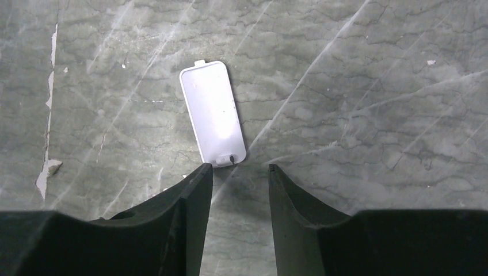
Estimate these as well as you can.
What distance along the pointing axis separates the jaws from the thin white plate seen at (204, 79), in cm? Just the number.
3.6
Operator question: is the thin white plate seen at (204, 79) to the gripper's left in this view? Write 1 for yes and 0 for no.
1
